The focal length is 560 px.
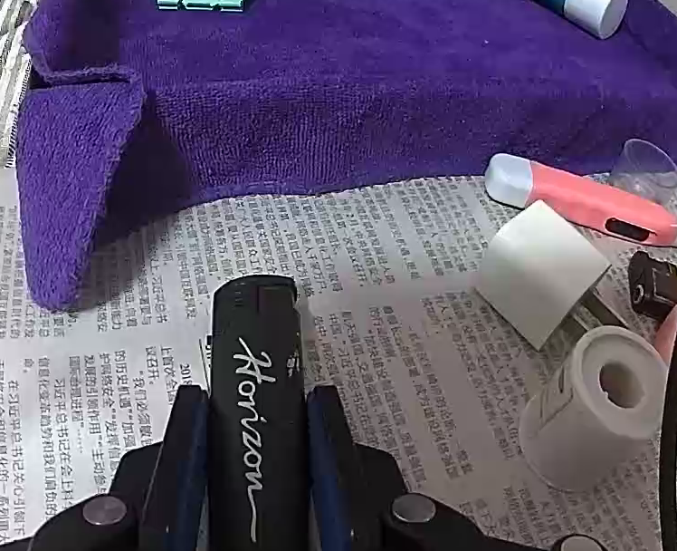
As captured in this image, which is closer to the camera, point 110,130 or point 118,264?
point 110,130

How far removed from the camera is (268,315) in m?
0.128

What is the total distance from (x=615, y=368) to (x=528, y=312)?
3.2 cm

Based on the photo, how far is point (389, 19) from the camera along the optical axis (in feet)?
0.830

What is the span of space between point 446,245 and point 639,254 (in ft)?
0.227

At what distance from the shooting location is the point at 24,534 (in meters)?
0.097

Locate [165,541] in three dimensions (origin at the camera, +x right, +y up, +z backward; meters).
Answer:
(-0.024, -0.040, -0.073)

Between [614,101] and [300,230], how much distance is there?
0.402 ft

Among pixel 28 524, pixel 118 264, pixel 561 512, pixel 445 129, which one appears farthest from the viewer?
pixel 445 129

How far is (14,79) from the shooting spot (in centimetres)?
20.1

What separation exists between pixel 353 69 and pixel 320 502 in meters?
0.176

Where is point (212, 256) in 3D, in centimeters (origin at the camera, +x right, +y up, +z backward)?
(-3.5, 0.5, -15.4)

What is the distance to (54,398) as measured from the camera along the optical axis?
0.119 metres

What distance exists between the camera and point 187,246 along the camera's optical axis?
0.155 meters

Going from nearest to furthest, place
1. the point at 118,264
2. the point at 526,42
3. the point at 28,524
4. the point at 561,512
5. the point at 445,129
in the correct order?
the point at 28,524
the point at 561,512
the point at 118,264
the point at 445,129
the point at 526,42

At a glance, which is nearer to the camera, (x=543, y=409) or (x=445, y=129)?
(x=543, y=409)

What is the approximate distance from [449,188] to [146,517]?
144 millimetres

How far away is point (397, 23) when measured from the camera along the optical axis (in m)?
0.251

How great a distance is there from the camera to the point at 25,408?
11.5 cm

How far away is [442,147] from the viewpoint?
0.174 meters

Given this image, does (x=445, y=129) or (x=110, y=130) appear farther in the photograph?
(x=445, y=129)

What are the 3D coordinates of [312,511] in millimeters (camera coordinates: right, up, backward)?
(-4, -50, -111)

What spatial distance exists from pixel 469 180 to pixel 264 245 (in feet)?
0.253
